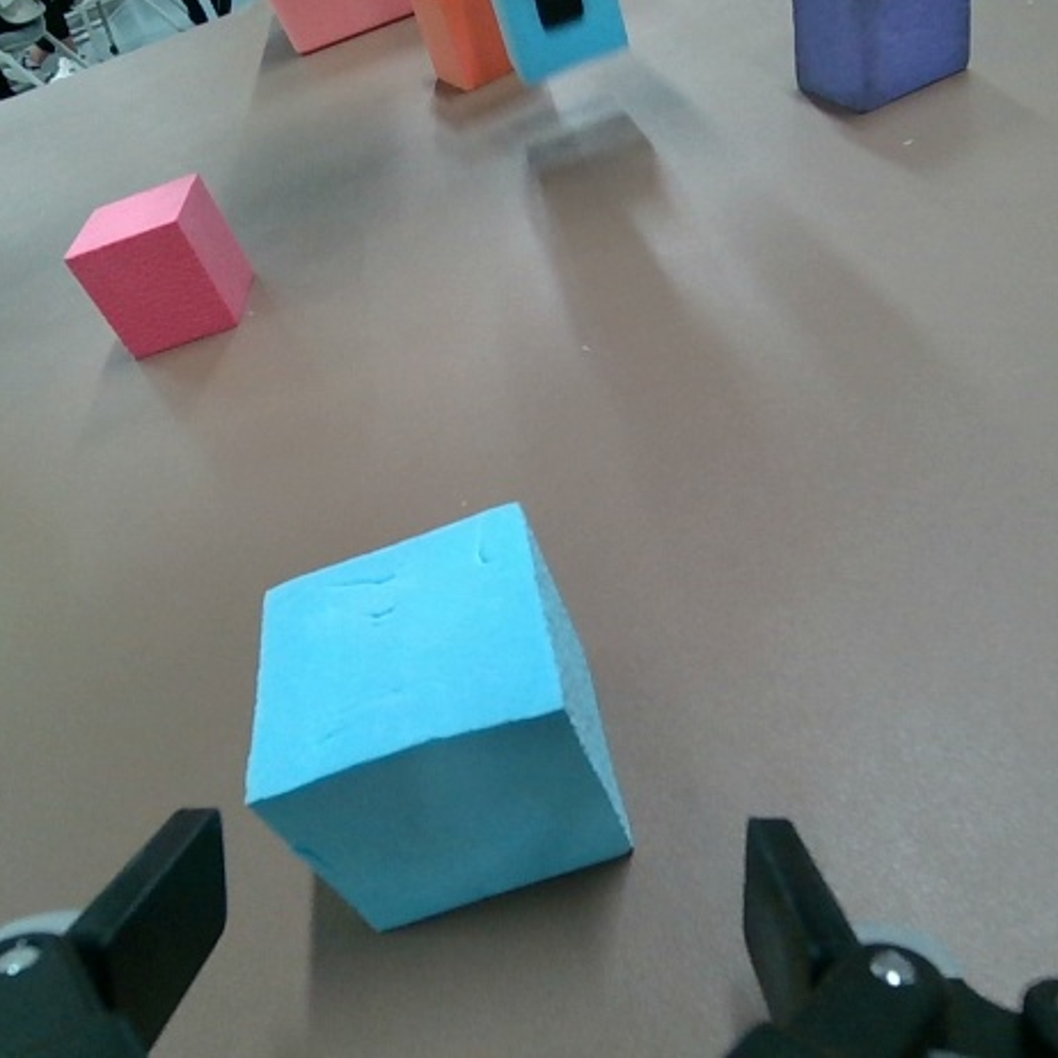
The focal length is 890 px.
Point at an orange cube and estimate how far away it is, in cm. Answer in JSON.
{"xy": [449, 3], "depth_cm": 56.9}
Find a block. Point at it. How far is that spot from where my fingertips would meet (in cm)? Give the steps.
Where the fingertips would meet: pixel (492, 834), depth ≈ 16.4 cm
Block: pixel (431, 759), depth ≈ 16.5 cm
Ahead = object depth - fingertip depth = 16.5 - 16.4 = 0.1 cm
Right of the fingertips ≈ -1.1 cm
Down from the fingertips ≈ -1.4 cm
Total distance = sqrt(ahead^2 + right^2 + down^2) = sqrt(0.1^2 + (-1.1)^2 + (-1.4)^2) = 1.8 cm
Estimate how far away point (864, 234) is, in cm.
34.6
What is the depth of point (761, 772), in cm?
20.3
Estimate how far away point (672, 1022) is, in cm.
17.2
